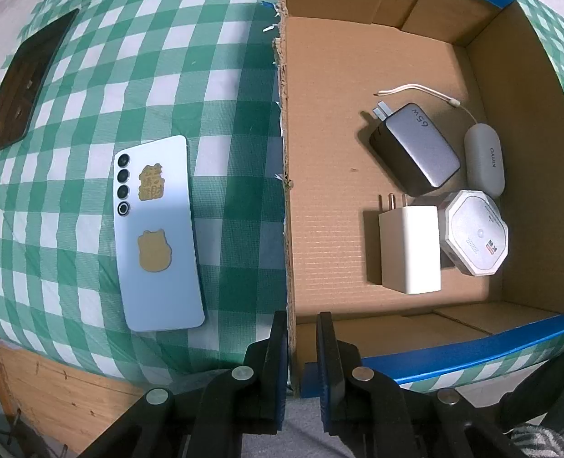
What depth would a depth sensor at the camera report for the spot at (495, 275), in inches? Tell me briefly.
Along the camera's viewing axis, the spot at (495, 275) is 8.5 inches out.

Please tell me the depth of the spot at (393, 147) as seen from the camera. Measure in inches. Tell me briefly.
The spot at (393, 147) sits 7.7 inches from the camera.

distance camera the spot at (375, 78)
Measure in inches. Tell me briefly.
Along the camera's viewing axis, the spot at (375, 78) is 9.0 inches out.

